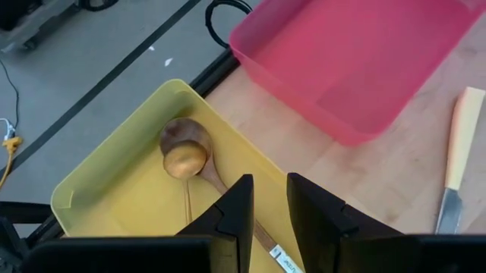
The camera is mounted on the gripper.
1. how much sideways and how much vertical for the gripper to target the cream-handled knife @ (468, 105)
Give it in centimeters.
21.6 centimetres right; 0.4 centimetres up.
2. What advance is still needed to bring the fingertips level with the cream-handled knife @ (468, 105), in centimeters?
14.8 centimetres.
